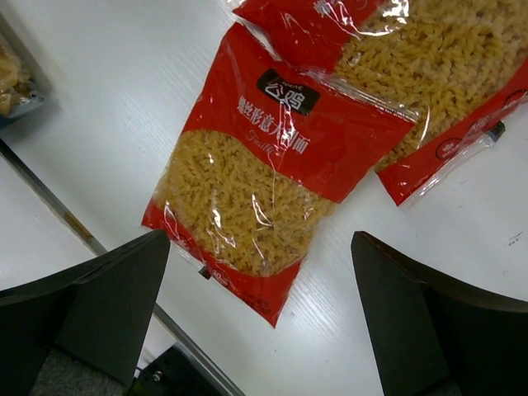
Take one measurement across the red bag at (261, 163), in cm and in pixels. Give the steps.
True span ≈ 19.6 cm
Edges: (196, 257), (318, 82)
Span in the image = sqrt((318 - 196)^2 + (257 - 82)^2) = 213 px
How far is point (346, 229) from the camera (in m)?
0.320
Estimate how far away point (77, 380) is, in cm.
8.4
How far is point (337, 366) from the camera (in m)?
0.355
